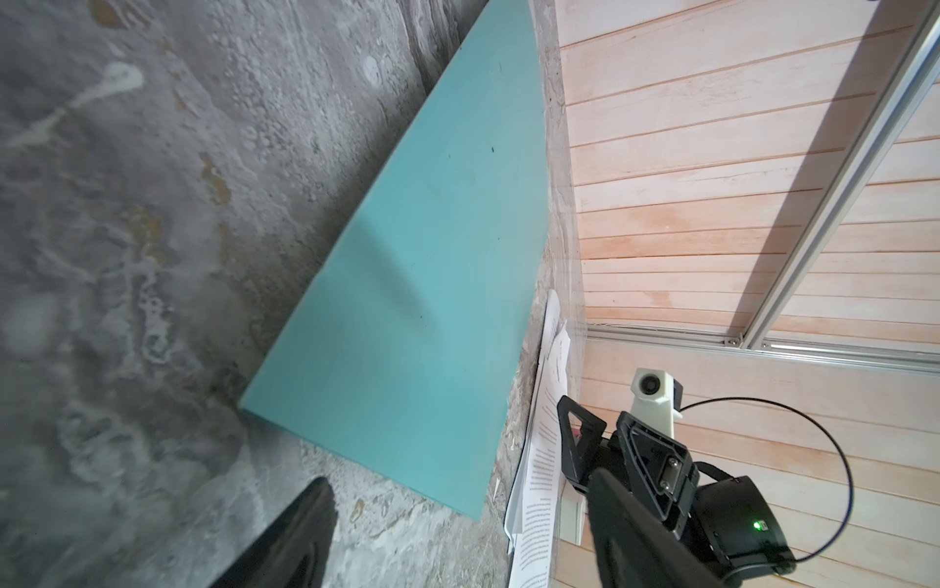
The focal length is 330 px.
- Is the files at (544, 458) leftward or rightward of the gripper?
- Looks like right.
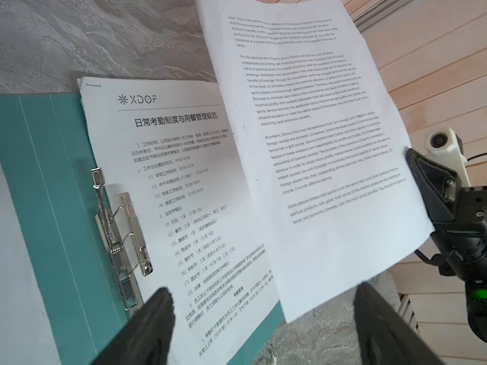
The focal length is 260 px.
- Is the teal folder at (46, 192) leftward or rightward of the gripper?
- Looks like left.
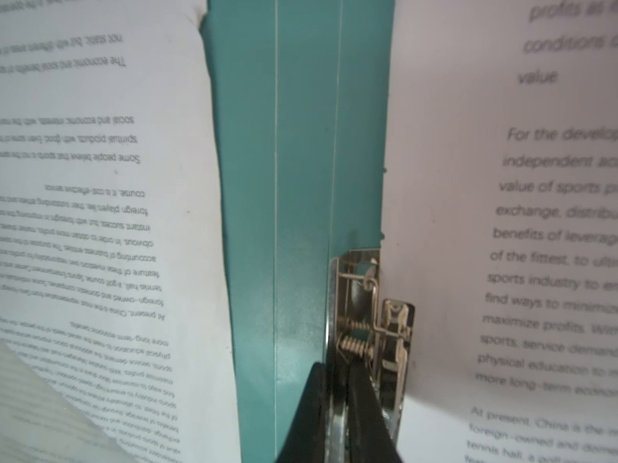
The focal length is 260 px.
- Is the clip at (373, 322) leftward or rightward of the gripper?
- Looks like right.
